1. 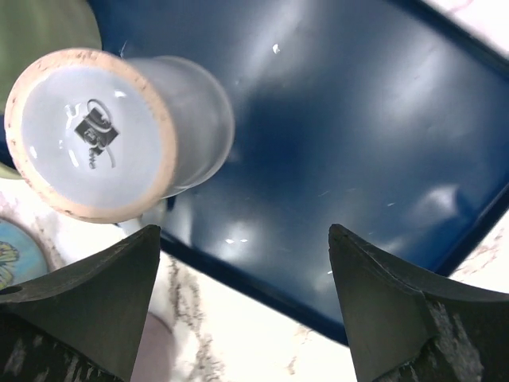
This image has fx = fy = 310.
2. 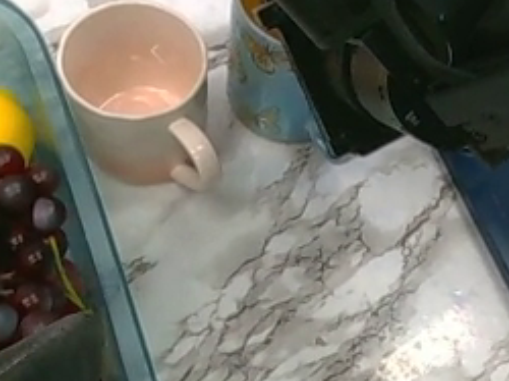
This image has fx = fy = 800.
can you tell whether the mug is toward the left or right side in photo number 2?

left

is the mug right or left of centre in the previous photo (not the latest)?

left

